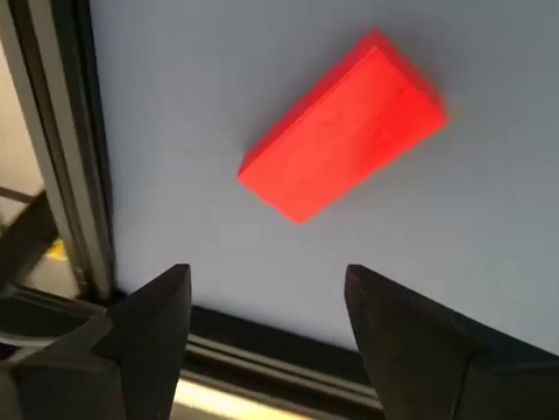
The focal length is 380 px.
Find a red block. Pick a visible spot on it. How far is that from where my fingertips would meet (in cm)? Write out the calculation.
Where the fingertips would meet: at (276, 279), depth ~ 11.0 cm
Red block: at (369, 111), depth ~ 9.7 cm
Ahead = object depth - fingertip depth = 9.7 - 11.0 = -1.3 cm
Right of the fingertips ~ 2.3 cm
Down from the fingertips ~ -4.5 cm
Distance = sqrt(ahead**2 + right**2 + down**2) = sqrt((-1.3)**2 + 2.3**2 + (-4.5)**2) = 5.2 cm
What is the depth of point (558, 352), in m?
0.166
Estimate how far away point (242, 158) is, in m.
0.135
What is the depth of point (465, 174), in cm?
11.9
